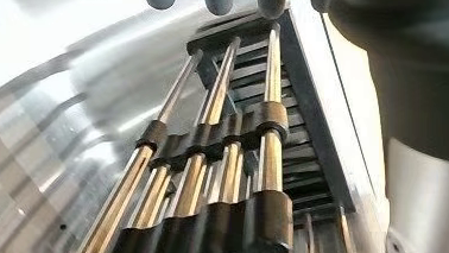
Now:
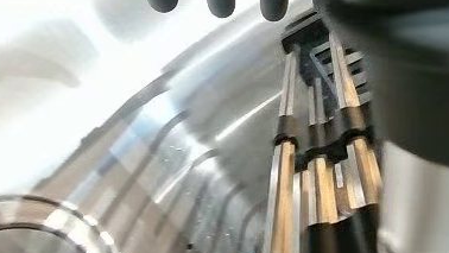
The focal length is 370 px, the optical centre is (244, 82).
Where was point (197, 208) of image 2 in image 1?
[81, 191]
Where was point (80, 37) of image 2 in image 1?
out of view
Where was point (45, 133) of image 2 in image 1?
out of view
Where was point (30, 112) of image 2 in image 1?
out of view
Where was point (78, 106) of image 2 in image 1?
out of view
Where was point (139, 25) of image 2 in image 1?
out of view
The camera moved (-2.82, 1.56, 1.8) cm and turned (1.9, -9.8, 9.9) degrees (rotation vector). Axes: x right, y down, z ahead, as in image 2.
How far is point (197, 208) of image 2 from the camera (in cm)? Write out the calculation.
Match in image 1: (81, 191)
Lens distortion: small
Corrected for the turn = (81, 191) rotated by (-1.9, 9.8, -9.9) degrees = (171, 218)
Shift in x = 171 − 197 = -26 px
Pixels from centre = 171 − 244 = -73 px
Depth = (focal length × move right − pixels from centre × move ahead) / shift = (370 × (-2.82) − (-73) × 1.8) / (-26) = (-1043.4 − (-131.4)) / (-26) = -912 / (-26) = 35.1 cm
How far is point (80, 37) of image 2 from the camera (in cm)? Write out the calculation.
Match in image 1: out of view, so can't triangulate
Depth ≈ 31.9 cm
